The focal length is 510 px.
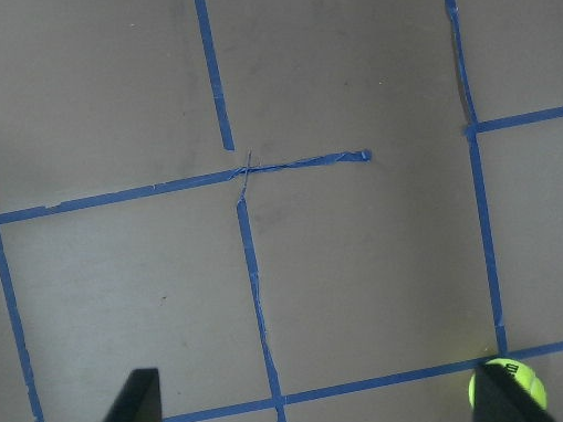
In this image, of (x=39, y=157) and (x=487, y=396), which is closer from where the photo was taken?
(x=487, y=396)

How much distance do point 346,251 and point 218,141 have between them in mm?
168

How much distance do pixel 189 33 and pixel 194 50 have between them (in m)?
0.016

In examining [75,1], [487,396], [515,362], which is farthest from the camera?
[515,362]

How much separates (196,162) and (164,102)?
6.6 cm

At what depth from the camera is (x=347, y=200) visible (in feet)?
1.678

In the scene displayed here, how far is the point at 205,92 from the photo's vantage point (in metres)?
0.494

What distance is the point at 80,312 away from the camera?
1.694 feet

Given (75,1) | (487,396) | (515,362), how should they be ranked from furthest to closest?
1. (515,362)
2. (75,1)
3. (487,396)

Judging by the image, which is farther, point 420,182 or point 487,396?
point 420,182

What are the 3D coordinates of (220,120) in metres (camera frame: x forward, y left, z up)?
(0.498, 0.059, 0.088)

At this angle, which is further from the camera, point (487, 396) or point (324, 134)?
point (324, 134)

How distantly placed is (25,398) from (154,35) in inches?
15.24

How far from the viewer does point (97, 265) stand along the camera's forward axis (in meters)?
0.511

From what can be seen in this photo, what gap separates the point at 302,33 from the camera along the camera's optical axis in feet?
1.607

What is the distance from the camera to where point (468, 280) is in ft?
1.723

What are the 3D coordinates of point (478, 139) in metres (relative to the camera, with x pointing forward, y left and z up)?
(0.508, -0.194, 0.071)

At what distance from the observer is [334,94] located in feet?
1.634

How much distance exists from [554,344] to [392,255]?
19.4cm

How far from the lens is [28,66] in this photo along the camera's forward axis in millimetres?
485

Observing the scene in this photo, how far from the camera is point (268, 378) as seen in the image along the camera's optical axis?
0.531m

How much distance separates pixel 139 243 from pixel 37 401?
0.196 metres

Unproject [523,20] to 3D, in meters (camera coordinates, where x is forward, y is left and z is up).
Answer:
(0.495, -0.235, 0.185)
